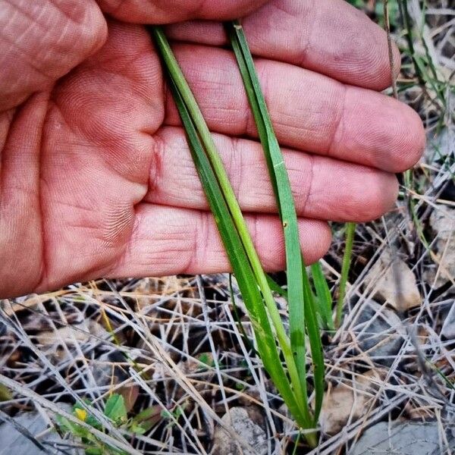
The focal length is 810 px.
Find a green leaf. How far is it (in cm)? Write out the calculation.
Pixel: (242, 250)
Edges: (154, 26), (315, 441)
Apparent size = √((315 - 154)² + (441 - 26)²) = 445 px
Physical size ≈ 14.4 cm
Distance = focal length · physical size / apparent size = 810 · 14.4 / 445 = 26.2 cm
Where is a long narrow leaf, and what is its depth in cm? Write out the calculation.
Pixel: (236, 214)
Edges: (157, 26), (309, 423)
Apparent size = √((309 - 157)² + (423 - 26)²) = 425 px
Physical size ≈ 13.9 cm
Distance = focal length · physical size / apparent size = 810 · 13.9 / 425 = 26.5 cm
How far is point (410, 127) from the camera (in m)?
0.276
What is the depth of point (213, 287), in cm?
30.2
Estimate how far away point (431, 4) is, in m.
0.346
